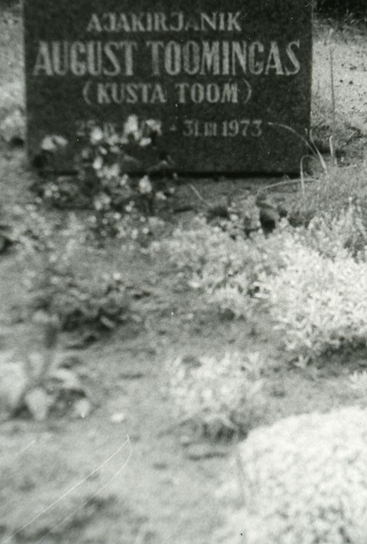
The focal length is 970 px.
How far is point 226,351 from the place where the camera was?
3.66 m

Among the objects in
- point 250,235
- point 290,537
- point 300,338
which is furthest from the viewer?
point 250,235

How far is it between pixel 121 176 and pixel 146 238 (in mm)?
467

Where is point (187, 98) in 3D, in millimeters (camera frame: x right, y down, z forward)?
(19, -838, 4711)

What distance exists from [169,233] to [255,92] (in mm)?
894

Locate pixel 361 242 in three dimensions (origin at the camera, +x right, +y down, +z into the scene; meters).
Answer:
(0.80, -0.13, 4.45)

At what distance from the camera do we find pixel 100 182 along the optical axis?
14.7ft

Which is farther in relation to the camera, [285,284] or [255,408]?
[285,284]

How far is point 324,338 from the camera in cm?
369

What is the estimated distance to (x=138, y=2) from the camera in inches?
179

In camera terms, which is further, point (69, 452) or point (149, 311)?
point (149, 311)

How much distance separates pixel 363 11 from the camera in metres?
7.10

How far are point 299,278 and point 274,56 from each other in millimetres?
1261

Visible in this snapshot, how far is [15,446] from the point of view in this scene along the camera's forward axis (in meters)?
2.95

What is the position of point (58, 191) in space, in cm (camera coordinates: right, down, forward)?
(-57, -37, 442)

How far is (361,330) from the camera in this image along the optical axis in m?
3.69

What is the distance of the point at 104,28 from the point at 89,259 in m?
1.20

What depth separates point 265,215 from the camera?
446cm

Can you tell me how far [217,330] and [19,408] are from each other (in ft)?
3.18

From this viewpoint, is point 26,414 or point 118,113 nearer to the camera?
point 26,414

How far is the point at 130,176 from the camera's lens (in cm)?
470

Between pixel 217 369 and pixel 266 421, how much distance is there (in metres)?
0.25

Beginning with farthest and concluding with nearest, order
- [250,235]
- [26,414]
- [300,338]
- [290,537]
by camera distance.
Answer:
[250,235] → [300,338] → [26,414] → [290,537]
